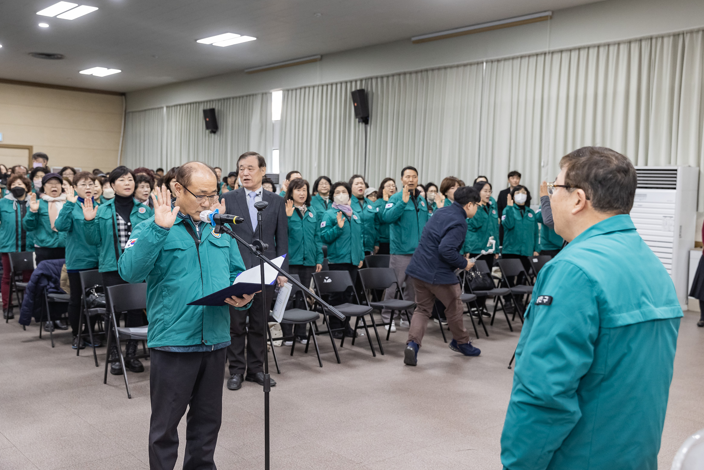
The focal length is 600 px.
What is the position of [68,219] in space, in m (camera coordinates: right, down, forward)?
(-2.47, -0.14, 5.29)

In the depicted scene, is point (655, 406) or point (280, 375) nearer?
point (655, 406)

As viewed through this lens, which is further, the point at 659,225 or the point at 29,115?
the point at 29,115

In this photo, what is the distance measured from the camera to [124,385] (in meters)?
4.51

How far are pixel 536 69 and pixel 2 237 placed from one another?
7.73 m

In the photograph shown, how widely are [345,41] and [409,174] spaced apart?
5.30 metres

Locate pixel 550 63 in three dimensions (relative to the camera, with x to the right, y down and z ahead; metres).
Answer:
(3.02, -2.61, 9.19)

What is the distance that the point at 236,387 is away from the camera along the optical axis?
4.43 metres

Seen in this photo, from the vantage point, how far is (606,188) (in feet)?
4.88

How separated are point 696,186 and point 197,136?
38.2ft

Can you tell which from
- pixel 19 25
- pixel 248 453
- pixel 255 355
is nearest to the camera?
pixel 248 453

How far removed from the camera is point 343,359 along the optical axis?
5.44m

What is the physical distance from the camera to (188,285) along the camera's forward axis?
253 cm

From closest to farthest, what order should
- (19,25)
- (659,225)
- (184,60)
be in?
(659,225) < (19,25) < (184,60)

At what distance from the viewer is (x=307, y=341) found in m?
5.60

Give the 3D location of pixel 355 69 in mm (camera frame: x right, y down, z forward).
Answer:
(62, -3241, 11855)

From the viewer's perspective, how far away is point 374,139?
11.7m

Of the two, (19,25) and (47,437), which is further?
(19,25)

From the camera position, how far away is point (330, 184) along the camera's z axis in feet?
26.2

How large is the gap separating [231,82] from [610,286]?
46.3ft

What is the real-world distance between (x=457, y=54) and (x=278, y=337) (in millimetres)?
6584

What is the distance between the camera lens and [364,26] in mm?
10064

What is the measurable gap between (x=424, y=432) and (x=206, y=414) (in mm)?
1574
